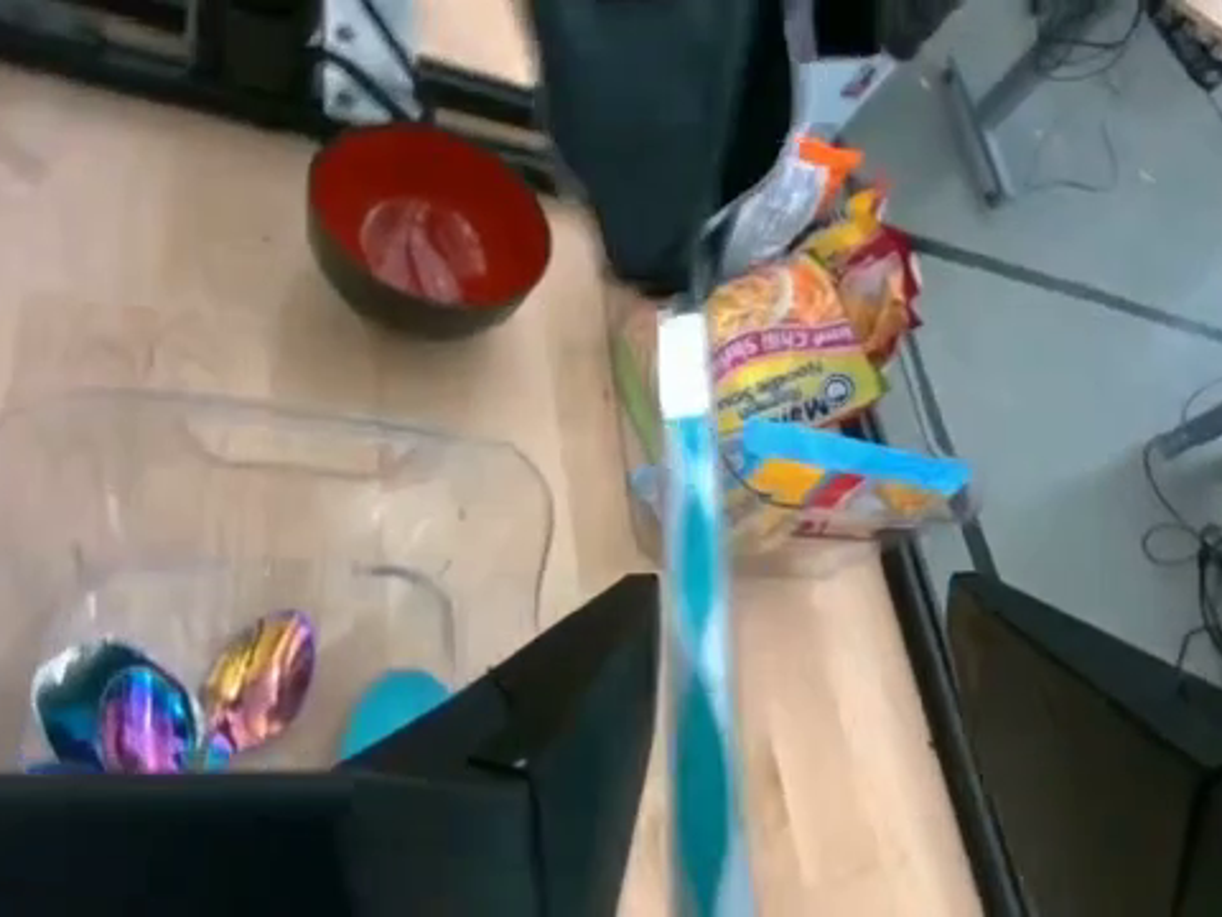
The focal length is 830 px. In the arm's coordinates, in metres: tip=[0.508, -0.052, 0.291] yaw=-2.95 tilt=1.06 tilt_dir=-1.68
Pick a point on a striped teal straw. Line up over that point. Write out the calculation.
Striped teal straw: at (696, 551)
Where the gripper would land: (401, 899)
Gap right in the picture ≈ -0.021 m (measured parallel to the ground, though from here the point appears right of the landing spot)
Gap up in the picture ≈ -0.003 m
Picture right, in the arm's axes = (cos(yaw), sin(yaw)) = (cos(-2.95), sin(-2.95)) = (-0.982, -0.190)
Picture up, in the arm's axes = (-sin(yaw), cos(yaw)) = (0.190, -0.982)
Move = gap right * picture right + gap up * picture up = -0.021 * (-0.982, -0.190) + (-0.003) * (0.190, -0.982) = (0.020, 0.007) m
Goal = tip + move = (0.508, -0.052) + (0.020, 0.007) = (0.528, -0.045) m
Length of the move = sqrt(0.020^2 + 0.007^2) = 0.021 m
Already lined up (within 0.02 m)? 0.021 >= 0.02, so no
